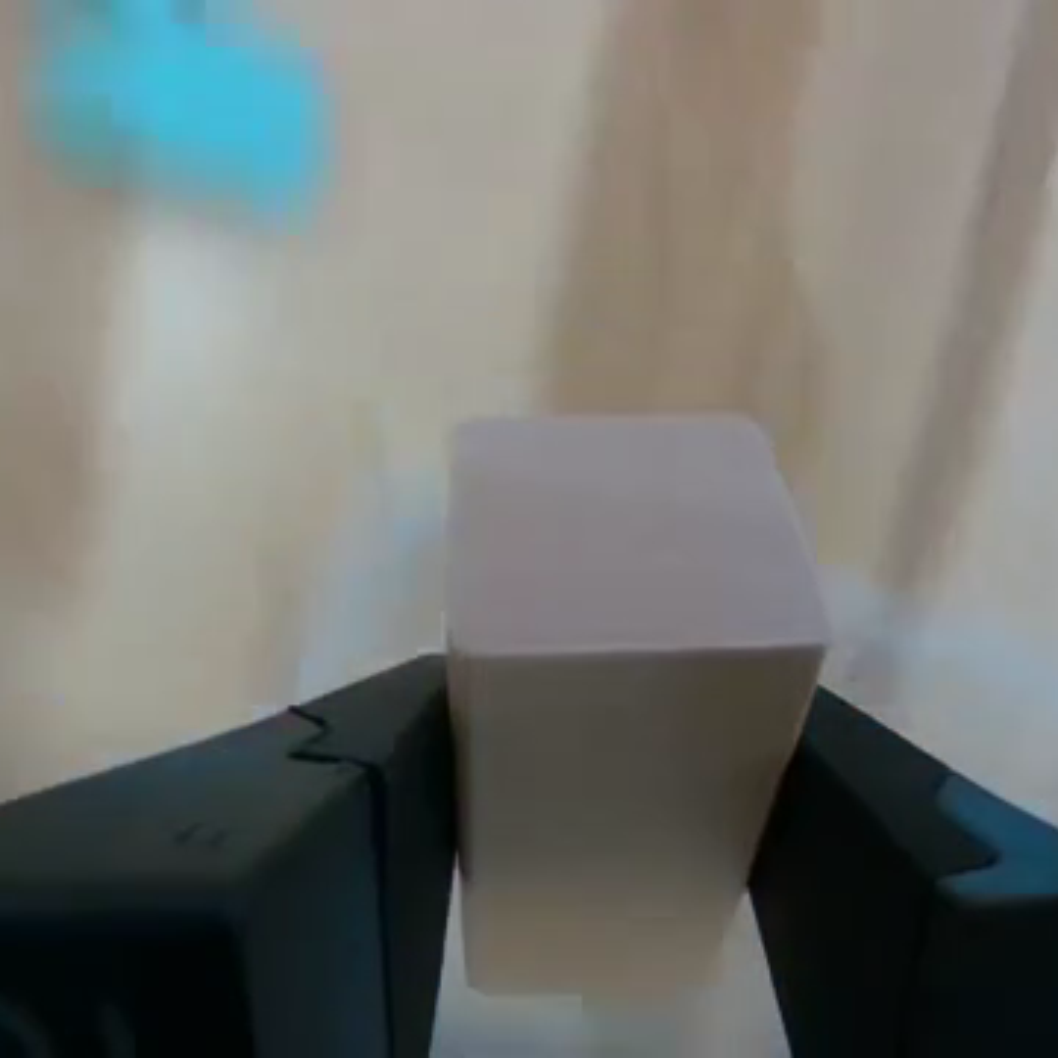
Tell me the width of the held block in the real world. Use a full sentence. The held block has a width of 29 millimeters.
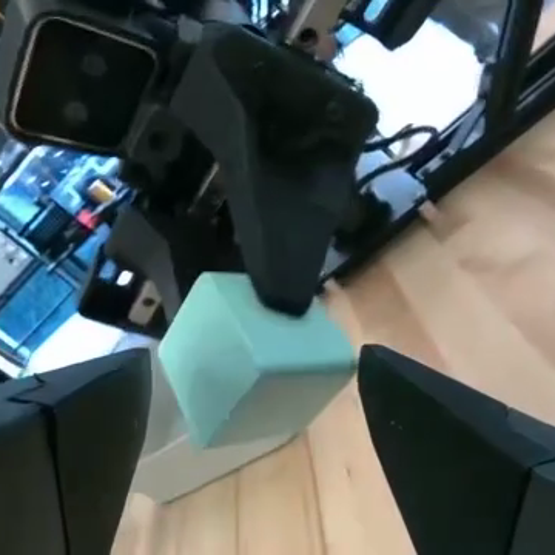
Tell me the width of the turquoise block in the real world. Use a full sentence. The turquoise block has a width of 39 millimeters.
